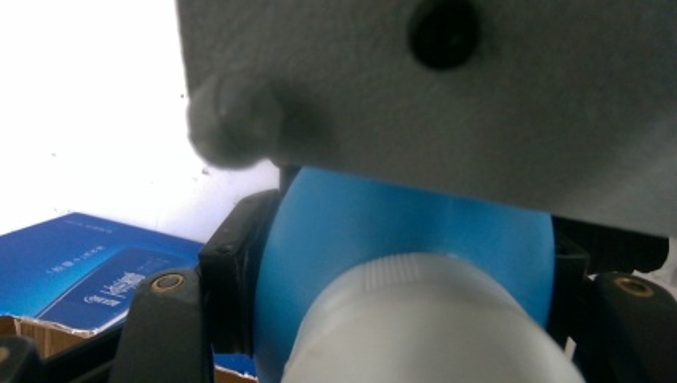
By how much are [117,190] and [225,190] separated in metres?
0.11

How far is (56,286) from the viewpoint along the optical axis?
239 mm

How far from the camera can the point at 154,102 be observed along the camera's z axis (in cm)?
33.6

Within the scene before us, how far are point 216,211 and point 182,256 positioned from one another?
57mm

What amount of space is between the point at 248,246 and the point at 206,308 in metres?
0.02

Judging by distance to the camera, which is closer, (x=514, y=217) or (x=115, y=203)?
(x=514, y=217)

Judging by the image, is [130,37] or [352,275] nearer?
[352,275]

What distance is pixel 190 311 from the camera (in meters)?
0.07

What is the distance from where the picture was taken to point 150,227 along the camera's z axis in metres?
0.36

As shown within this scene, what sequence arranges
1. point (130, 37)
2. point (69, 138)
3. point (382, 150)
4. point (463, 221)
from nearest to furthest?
point (382, 150)
point (463, 221)
point (130, 37)
point (69, 138)

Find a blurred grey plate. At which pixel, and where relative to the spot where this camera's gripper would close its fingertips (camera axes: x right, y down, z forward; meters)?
[447,96], offset (0.004, -0.020, -0.069)

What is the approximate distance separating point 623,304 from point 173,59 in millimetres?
367

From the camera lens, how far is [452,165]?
0.161 ft

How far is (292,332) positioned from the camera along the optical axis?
0.07 meters

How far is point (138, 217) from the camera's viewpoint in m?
0.36

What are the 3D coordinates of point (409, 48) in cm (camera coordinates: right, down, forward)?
(0.8, -1.7, 4.1)

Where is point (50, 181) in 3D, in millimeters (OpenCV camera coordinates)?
(-299, -11, 355)

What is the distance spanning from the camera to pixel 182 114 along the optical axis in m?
0.34
